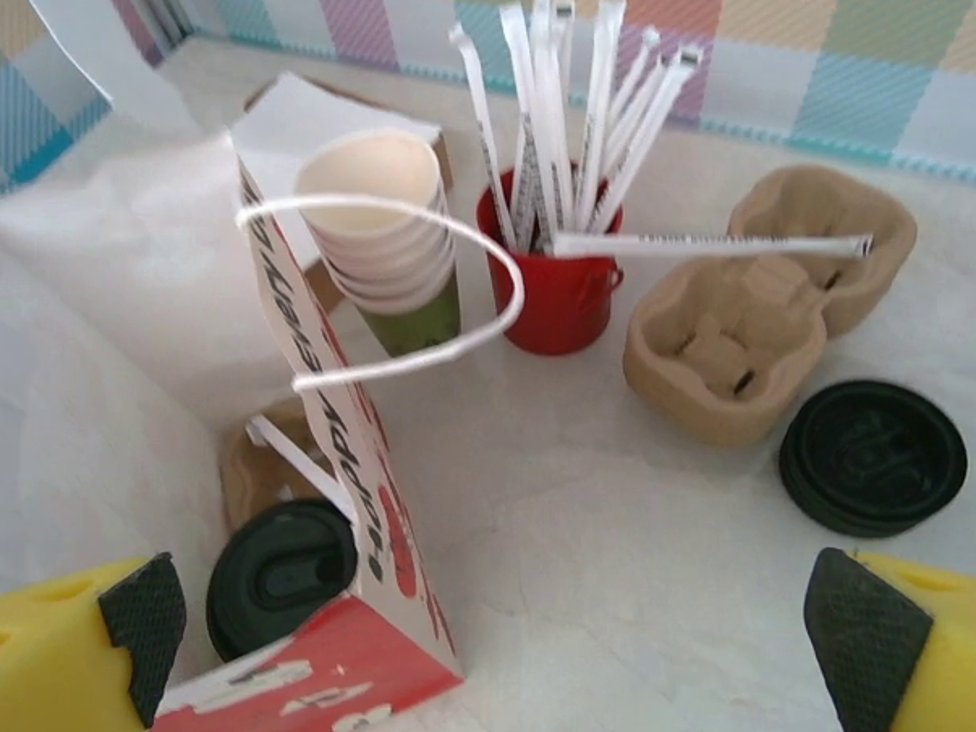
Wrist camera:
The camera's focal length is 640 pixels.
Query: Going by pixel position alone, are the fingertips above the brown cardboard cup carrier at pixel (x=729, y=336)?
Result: No
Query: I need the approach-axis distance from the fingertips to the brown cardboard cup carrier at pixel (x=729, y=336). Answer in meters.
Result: Roughly 0.325 meters
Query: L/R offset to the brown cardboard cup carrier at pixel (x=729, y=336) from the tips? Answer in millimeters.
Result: Right by 165 millimeters
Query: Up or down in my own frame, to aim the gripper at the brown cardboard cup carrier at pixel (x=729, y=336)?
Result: Down
